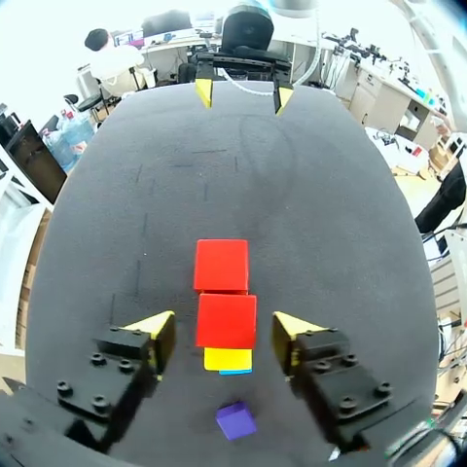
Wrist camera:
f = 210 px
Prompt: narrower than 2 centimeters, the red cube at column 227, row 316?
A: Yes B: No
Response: B

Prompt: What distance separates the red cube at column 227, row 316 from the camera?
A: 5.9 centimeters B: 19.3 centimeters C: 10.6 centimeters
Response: C

